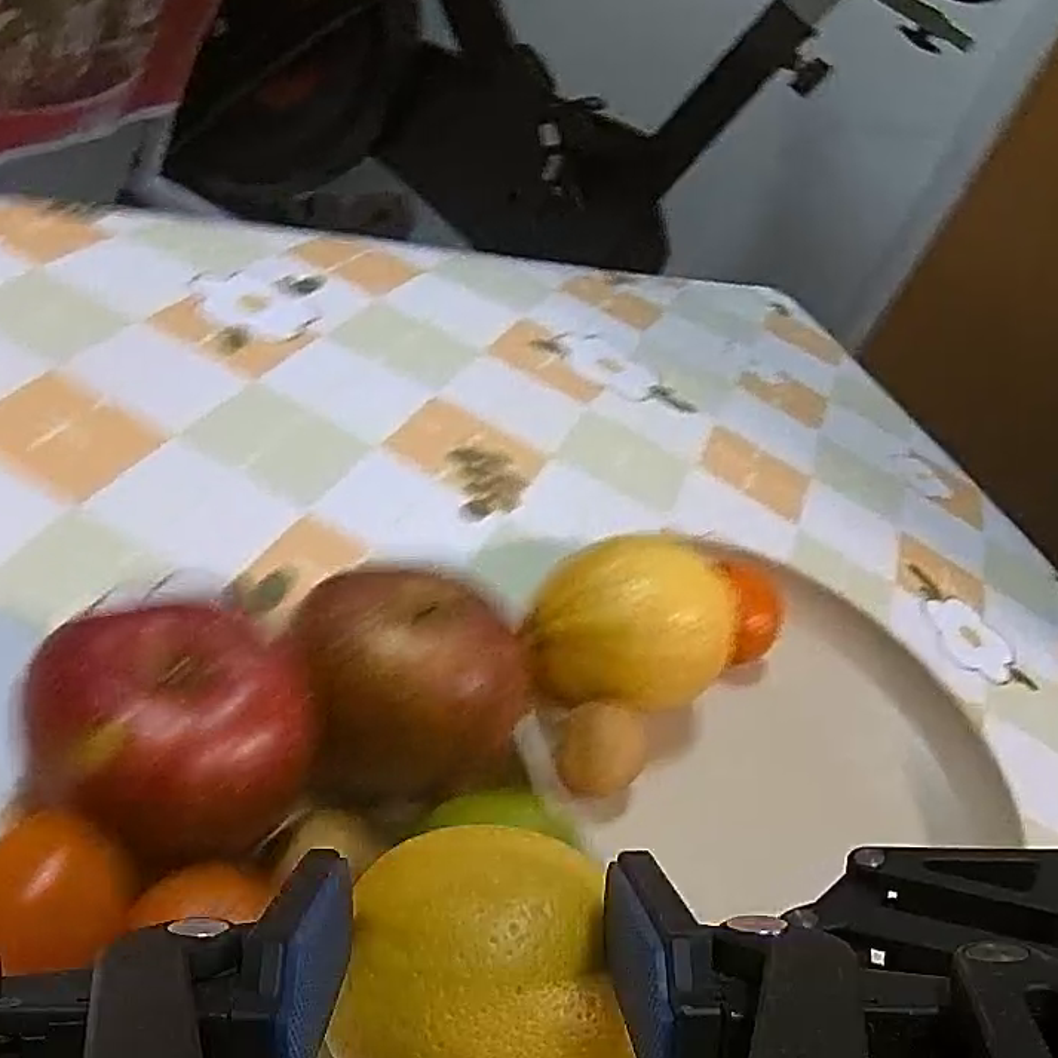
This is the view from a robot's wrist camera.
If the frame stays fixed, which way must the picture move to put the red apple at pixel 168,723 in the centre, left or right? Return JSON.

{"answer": "right"}

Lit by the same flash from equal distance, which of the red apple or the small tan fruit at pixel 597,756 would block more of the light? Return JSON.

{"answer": "the red apple"}

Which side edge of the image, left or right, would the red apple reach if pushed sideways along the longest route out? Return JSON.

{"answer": "right"}

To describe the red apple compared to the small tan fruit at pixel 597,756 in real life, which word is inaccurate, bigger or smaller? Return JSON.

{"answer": "smaller"}

